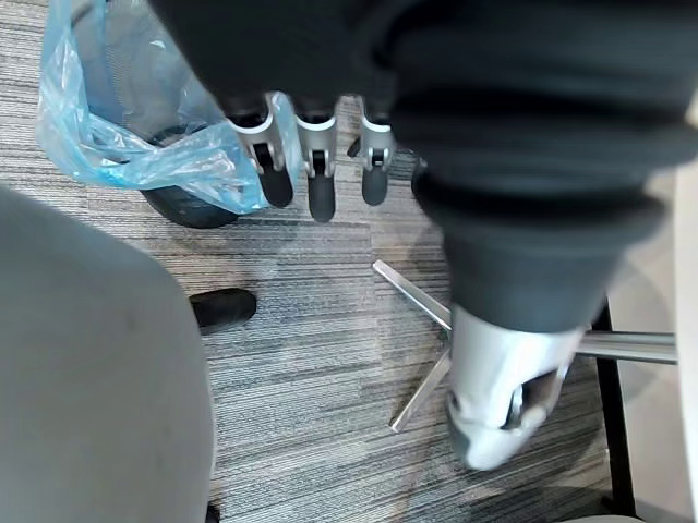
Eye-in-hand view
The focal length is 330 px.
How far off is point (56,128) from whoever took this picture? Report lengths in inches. 10.1 inches
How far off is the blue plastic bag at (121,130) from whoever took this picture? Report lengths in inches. 10.9 inches
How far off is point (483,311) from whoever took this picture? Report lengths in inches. 2.5 inches
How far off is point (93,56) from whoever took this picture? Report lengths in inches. 13.4 inches
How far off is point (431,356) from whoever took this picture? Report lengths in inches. 27.6 inches
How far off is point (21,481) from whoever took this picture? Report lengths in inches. 3.2 inches
